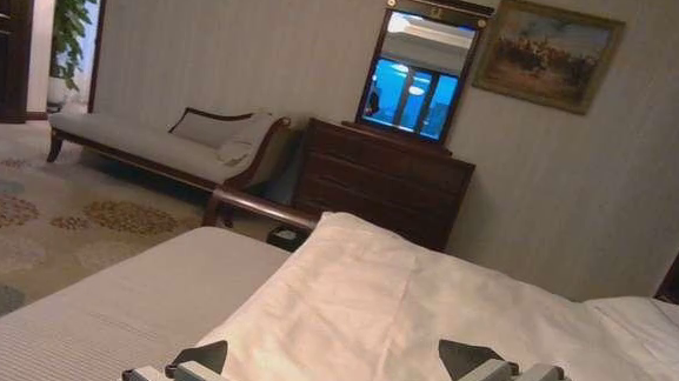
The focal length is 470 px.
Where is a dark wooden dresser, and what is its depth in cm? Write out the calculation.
Location: (399, 185)
Opposite edges: (304, 160), (459, 205)
Size in pixels = sqrt((459 - 304)**2 + (205 - 160)**2) = 161 px
True size ~ 110.1 cm
Distance from the camera = focal length * true size / size in pixels = 470 * 110.1 / 161 = 321.4 cm
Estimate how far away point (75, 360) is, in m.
0.907
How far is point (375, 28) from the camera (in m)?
3.414
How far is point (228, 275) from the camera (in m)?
1.471
